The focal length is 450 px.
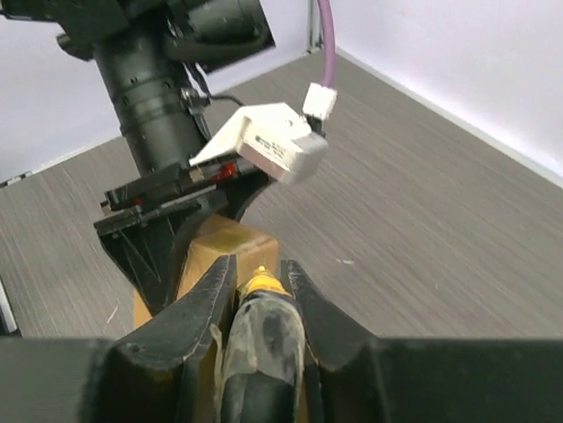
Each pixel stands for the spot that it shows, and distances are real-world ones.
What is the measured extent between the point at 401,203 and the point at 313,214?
0.125m

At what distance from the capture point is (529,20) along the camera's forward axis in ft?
1.972

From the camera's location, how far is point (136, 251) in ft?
0.962

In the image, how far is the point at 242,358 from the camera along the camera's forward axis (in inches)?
3.40

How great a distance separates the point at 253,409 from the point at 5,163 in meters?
0.798

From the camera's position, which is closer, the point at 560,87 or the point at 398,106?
the point at 560,87

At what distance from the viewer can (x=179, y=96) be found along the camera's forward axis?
28.4cm

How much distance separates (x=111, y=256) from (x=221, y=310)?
226 mm

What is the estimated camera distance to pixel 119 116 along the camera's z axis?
29.2 cm

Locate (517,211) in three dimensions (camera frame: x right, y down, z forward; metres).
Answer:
(0.320, 0.000, 0.611)

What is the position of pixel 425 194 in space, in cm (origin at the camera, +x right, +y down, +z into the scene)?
(20.4, -2.4, 63.7)

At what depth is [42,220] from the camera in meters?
0.623

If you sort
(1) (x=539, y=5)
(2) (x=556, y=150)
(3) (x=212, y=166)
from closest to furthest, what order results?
(3) (x=212, y=166)
(1) (x=539, y=5)
(2) (x=556, y=150)

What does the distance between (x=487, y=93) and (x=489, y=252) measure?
10.81 inches

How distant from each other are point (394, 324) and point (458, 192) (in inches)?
9.36

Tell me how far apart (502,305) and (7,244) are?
644 millimetres

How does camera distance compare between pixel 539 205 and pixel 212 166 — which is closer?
pixel 212 166

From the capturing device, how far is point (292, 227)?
0.605 m

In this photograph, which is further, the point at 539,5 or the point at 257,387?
the point at 539,5

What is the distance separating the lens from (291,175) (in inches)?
9.56

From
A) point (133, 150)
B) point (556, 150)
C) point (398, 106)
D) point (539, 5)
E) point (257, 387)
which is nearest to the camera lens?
point (257, 387)

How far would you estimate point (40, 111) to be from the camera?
705 mm

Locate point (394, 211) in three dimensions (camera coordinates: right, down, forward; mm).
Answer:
(156, 0, 618)
